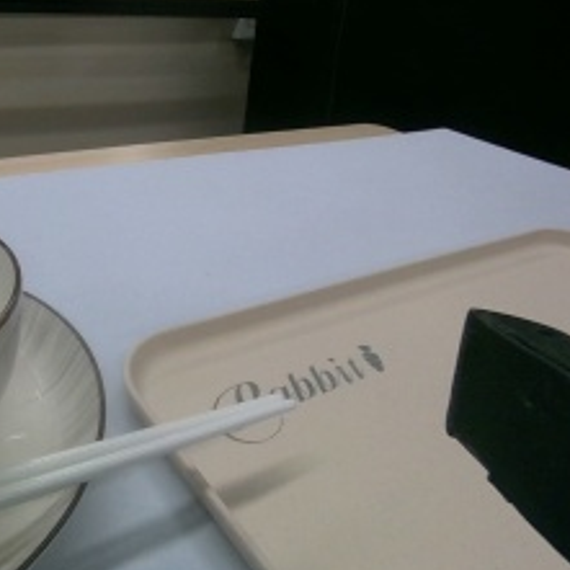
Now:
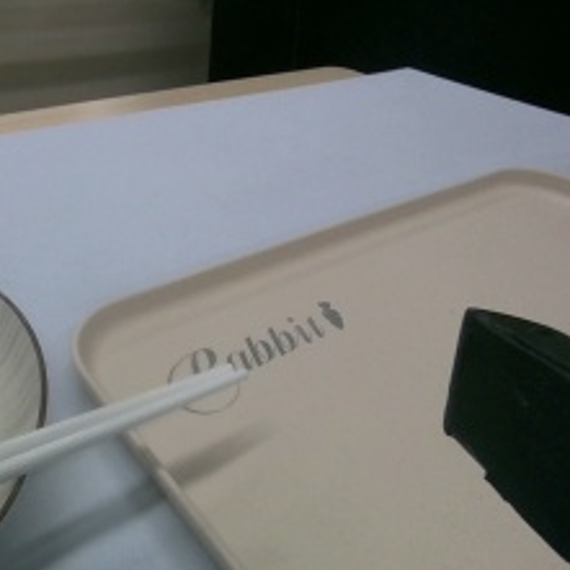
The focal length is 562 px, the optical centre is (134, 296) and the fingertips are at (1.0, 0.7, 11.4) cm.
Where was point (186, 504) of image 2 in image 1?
[234, 525]
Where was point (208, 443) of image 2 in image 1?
[253, 470]
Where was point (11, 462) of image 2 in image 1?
[64, 473]
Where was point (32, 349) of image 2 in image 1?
[90, 370]
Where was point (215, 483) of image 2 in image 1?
[260, 508]
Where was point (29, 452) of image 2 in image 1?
[82, 464]
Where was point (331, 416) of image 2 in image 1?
[371, 453]
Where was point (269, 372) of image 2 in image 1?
[311, 408]
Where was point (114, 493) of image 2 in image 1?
[162, 512]
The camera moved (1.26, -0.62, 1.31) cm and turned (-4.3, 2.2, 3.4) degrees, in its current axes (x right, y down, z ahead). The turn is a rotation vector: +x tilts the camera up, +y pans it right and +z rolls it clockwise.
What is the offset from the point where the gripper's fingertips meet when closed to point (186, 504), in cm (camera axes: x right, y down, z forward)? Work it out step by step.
In image 1: (234, 525)
Lens distortion: small
Corrected for the turn = (234, 525) rotated by (4.3, -2.2, -3.4) degrees = (221, 471)
Parallax in x = 221 - 186 = 35 px
Pixels from centre = 221 - 134 = 87 px
Depth = (focal length * move right - pixels from centre * move ahead) / parallax = (562 * 1.26 - 87 * 1.31) / 35 = (708.12 - 113.97) / 35 = 594.15 / 35 = 17.0 cm
Right of the camera = (x - centre x) * depth / focal length = (186 - 134) * 17.0 / 562 = 1.6 cm
Down from the camera = (y - centre y) * depth / focal length = (504 - 296) * 17.0 / 562 = 6.3 cm
From the fingertips = (right, down, depth) - fingertips = (1.6, 6.3, 17.0) - (1.0, 0.7, 11.4) = (0.6, 5.6, 5.6) cm
Would closing now pinch that exact spot? no
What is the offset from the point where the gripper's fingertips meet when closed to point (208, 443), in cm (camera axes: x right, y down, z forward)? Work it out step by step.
In image 1: (253, 470)
Lens distortion: small
Corrected for the turn = (253, 470) rotated by (4.3, -2.2, -3.4) degrees = (237, 417)
Parallax in x = 237 - 208 = 29 px
Pixels from centre = 237 - 134 = 103 px
Depth = (focal length * move right - pixels from centre * move ahead) / parallax = (562 * 1.26 - 103 * 1.31) / 29 = (708.12 - 134.93) / 29 = 573.19 / 29 = 19.8 cm
Right of the camera = (x - centre x) * depth / focal length = (208 - 134) * 19.8 / 562 = 2.6 cm
Down from the camera = (y - centre y) * depth / focal length = (443 - 296) * 19.8 / 562 = 5.2 cm
From the fingertips = (right, down, depth) - fingertips = (2.6, 5.2, 19.8) - (1.0, 0.7, 11.4) = (1.6, 4.5, 8.4) cm
Would closing now pinch that exact spot? no
